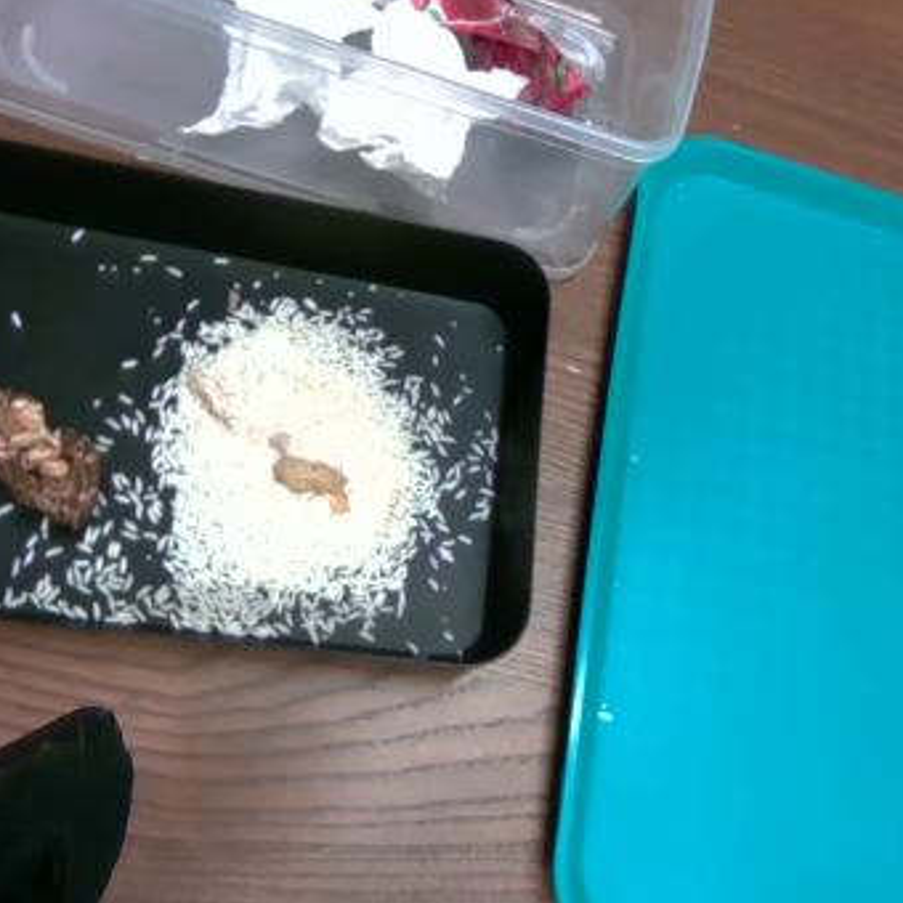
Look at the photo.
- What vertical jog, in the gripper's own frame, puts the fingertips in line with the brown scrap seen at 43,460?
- 6.8 centimeters down
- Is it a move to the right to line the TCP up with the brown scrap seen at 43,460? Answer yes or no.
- no
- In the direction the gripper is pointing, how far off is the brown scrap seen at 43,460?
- 20.7 centimeters
